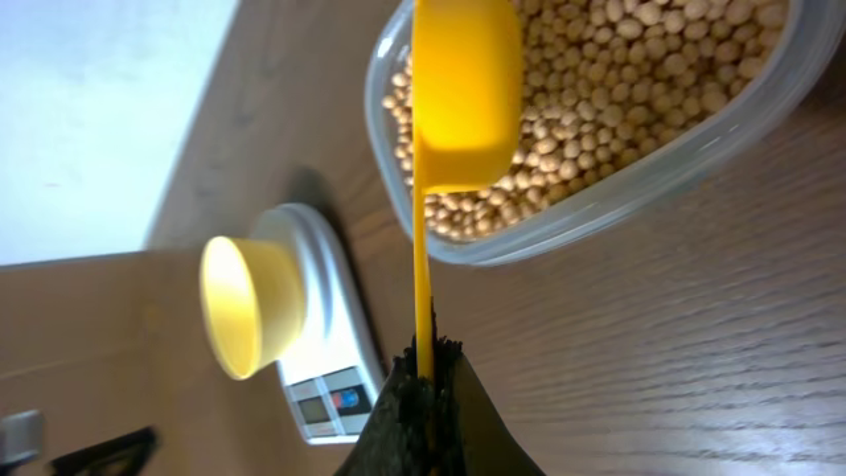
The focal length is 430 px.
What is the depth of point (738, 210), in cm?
16.6
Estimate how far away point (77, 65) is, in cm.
49.1
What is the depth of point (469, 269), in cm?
26.9
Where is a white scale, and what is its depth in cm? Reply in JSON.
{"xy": [331, 369], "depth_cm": 36.6}
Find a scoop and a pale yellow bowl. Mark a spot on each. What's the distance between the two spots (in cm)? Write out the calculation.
Scoop: pixel (465, 37), depth ≈ 11.4 cm
Pale yellow bowl: pixel (251, 282), depth ≈ 31.5 cm
Offset across the image ≈ 16.1 cm
Depth offset = 31.5 − 11.4 = 20.1 cm
Distance = √(offset across the image² + depth offset²) = √(16.1² + 20.1²) = 25.8 cm
